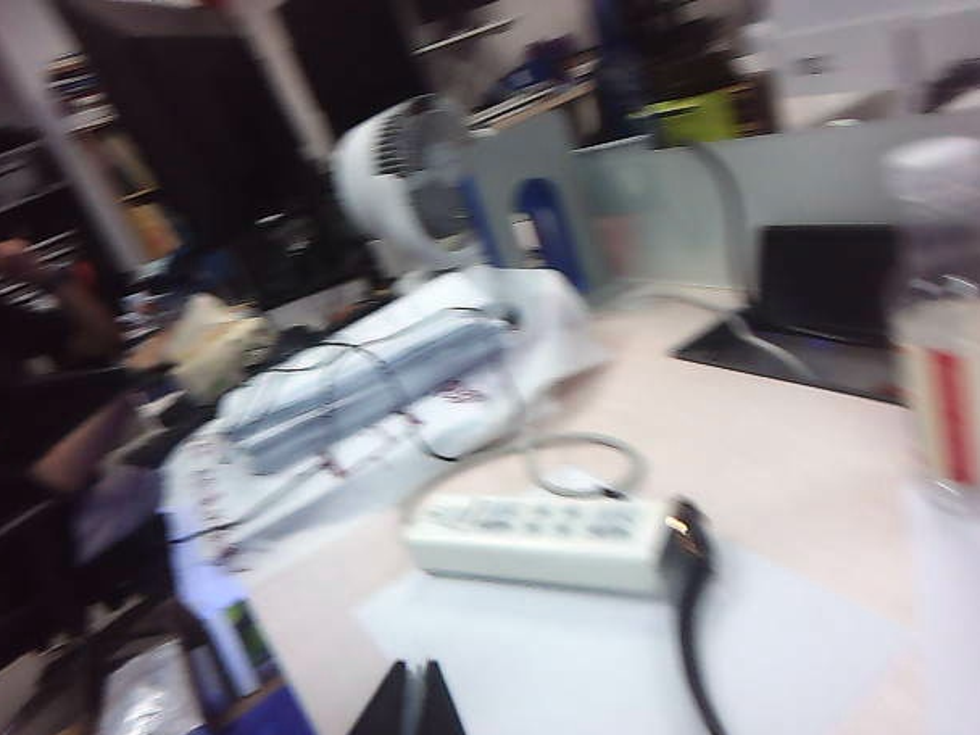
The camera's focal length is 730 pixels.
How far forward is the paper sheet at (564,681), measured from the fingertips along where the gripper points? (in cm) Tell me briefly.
About 20.6 centimetres along the axis.
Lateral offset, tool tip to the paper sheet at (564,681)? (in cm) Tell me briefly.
Should be 5.1 centimetres right.
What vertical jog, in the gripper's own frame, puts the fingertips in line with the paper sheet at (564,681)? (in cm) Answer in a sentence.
Nudge it 27.9 centimetres down.
